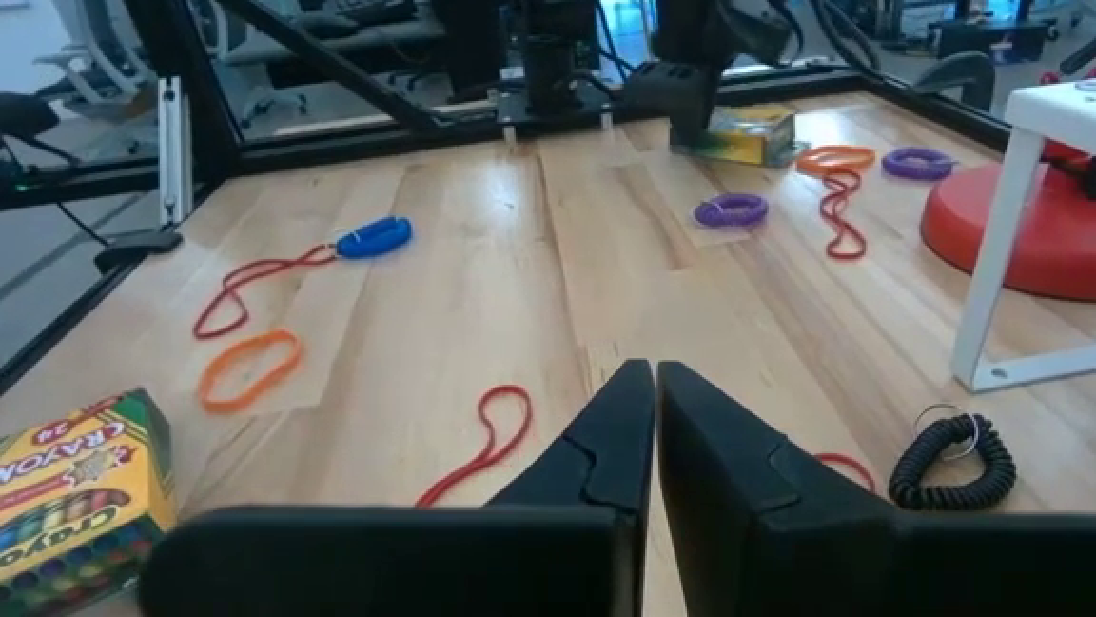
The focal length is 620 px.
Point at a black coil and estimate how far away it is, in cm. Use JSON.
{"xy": [975, 496], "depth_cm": 22.6}
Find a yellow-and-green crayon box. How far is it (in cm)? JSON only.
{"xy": [746, 138], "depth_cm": 54.4}
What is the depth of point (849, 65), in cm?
72.9
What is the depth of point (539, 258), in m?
0.436
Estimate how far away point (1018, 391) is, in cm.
28.3
